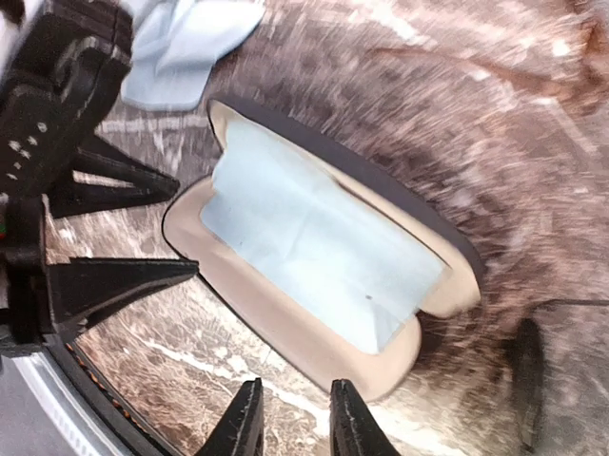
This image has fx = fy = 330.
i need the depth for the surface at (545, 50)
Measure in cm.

14.9

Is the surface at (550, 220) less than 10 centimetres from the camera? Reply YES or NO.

NO

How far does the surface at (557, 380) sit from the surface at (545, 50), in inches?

8.1

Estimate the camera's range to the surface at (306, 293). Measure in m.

0.167

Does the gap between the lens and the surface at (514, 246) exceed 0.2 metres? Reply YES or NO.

NO

